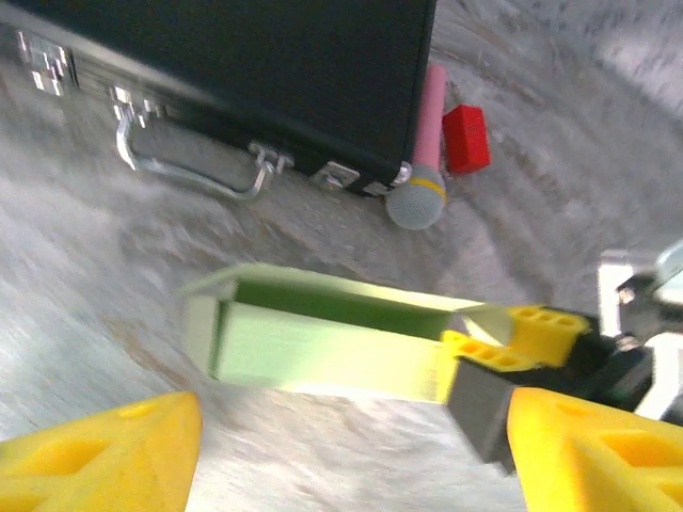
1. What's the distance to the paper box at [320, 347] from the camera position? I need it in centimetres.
21.8 centimetres.
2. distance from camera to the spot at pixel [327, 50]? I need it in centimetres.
30.4 centimetres.
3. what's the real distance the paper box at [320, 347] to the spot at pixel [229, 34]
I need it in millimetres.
209 millimetres.
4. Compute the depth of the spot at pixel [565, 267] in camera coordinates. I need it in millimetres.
486 millimetres.
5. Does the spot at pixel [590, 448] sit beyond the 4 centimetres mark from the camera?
Yes.
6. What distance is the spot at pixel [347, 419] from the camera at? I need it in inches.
13.2 inches.
